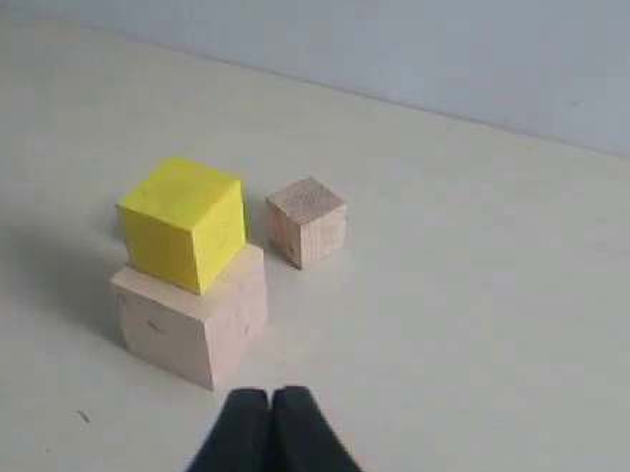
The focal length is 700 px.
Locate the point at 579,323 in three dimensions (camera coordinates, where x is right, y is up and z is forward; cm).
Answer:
(20.0, -6.7, 55.7)

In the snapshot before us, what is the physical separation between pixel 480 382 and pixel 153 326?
0.236 meters

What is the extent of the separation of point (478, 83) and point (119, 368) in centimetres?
46.0

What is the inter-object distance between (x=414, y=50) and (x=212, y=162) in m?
0.241

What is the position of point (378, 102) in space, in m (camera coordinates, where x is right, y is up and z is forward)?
(0.070, 0.149, 0.797)

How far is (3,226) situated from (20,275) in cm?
7.4

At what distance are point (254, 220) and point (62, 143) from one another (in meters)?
0.251

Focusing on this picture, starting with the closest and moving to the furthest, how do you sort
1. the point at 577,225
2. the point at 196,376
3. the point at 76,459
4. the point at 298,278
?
1. the point at 76,459
2. the point at 196,376
3. the point at 298,278
4. the point at 577,225

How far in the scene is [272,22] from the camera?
813mm

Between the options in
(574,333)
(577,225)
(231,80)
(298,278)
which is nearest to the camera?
(574,333)

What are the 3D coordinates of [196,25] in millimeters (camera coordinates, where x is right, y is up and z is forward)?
(-146, 260, 868)

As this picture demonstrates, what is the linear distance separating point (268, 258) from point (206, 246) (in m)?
0.160

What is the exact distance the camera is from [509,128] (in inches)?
29.79

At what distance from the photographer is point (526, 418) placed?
0.493 m

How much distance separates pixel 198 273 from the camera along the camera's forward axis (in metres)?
0.457

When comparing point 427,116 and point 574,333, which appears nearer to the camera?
point 574,333

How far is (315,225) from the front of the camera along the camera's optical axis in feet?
1.902

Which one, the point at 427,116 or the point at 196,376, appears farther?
the point at 427,116

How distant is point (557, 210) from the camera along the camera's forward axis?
0.657m

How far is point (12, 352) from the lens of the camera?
21.10 inches

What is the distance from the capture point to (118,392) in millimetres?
507

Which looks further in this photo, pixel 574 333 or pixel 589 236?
pixel 589 236

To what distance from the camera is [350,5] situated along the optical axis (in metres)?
0.753
